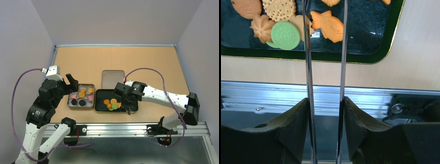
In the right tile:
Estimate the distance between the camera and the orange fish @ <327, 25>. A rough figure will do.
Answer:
Approximately 8 inches.
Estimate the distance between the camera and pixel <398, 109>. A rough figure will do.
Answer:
Approximately 13 inches.
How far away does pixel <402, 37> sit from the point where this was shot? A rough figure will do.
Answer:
Approximately 9 inches.
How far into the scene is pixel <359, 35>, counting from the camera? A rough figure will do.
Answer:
Approximately 9 inches.
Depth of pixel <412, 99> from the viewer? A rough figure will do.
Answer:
Approximately 12 inches.
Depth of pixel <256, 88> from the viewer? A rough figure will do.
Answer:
Approximately 12 inches.
